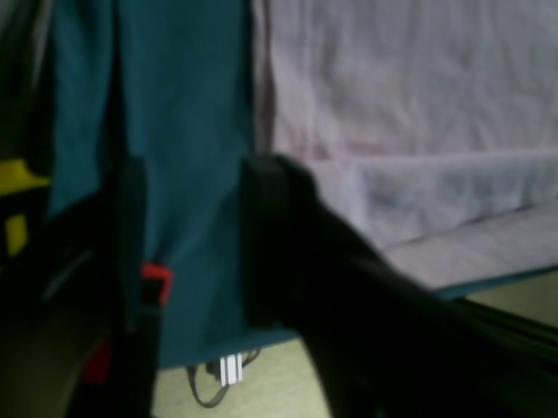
Question: What's the camera's distance to the point at <343, 40>?
A: 41 cm B: 22 cm C: 12 cm
Answer: B

Question: How far back from the lens is the point at <355, 75>?
A: 14 cm B: 23 cm
Answer: B

Question: I'd like the distance from the camera to the point at <173, 322>.
A: 92 cm B: 19 cm C: 54 cm D: 32 cm
Answer: B

Question: Tell me the distance between the camera and the point at <352, 191>.
A: 82 cm B: 156 cm C: 23 cm D: 43 cm
Answer: C

Question: I'd like to know which is nearer the camera: the point at <507, 247> or the point at <32, 30>.
A: the point at <32, 30> B: the point at <507, 247>
Answer: A

Question: What distance separates the point at <225, 210> from the camera?
A: 20 cm B: 5 cm C: 9 cm D: 40 cm
Answer: A

